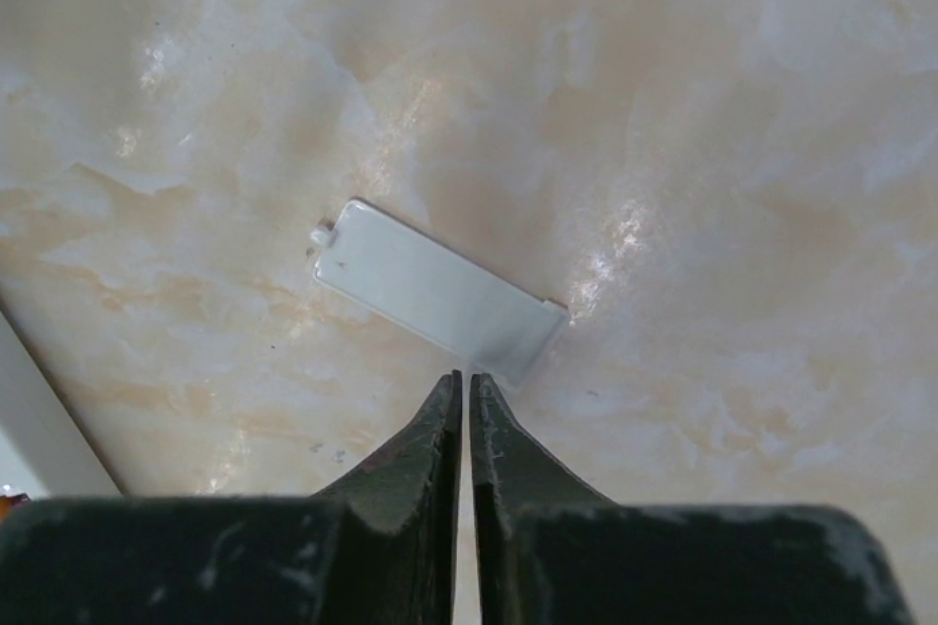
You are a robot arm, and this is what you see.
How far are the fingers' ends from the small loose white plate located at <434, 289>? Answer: Estimated at 0.025 meters.
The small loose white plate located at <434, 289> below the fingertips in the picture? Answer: No.
